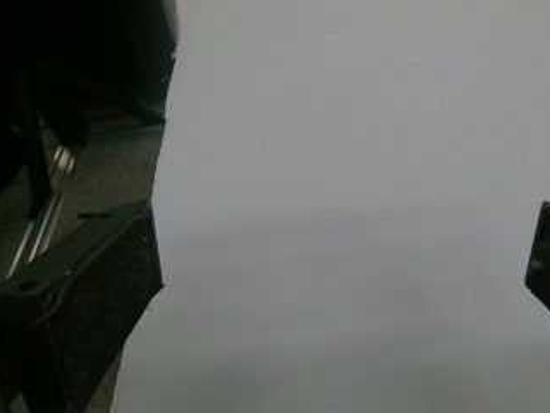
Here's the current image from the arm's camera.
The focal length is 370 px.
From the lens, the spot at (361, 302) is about 139 mm away.
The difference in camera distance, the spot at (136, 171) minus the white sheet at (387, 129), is 556 mm.
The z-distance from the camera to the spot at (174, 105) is 224 mm.
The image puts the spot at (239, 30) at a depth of 265 mm.
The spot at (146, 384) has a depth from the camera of 127 mm.
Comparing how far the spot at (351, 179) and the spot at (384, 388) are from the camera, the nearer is the spot at (384, 388).
